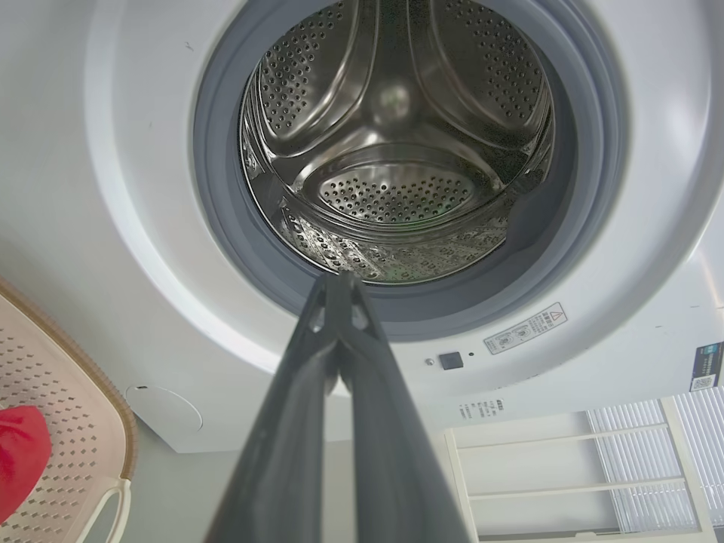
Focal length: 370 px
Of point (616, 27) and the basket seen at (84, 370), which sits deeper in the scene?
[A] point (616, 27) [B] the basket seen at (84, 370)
[B] the basket seen at (84, 370)

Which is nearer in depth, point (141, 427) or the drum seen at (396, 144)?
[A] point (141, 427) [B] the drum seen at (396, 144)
[A] point (141, 427)

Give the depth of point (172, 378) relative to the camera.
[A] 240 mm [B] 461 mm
[B] 461 mm

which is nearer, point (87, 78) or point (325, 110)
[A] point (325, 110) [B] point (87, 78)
[B] point (87, 78)

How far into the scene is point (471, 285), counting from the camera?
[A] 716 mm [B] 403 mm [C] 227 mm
[B] 403 mm

